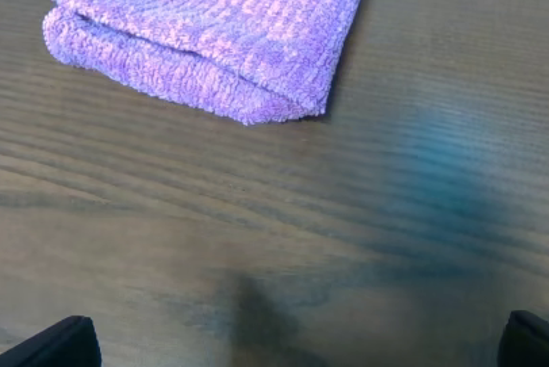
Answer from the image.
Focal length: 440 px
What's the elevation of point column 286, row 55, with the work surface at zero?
It's 0.027 m up.
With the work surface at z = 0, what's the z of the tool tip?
The drop is 0.079 m.
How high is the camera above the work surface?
The camera is at 0.179 m.
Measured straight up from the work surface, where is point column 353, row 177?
Its height is 0.000 m.
